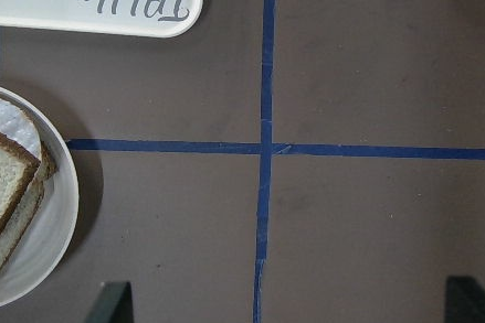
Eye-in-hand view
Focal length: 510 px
whats the distance gripper tips -> the plate at (42,246)
36.1 cm

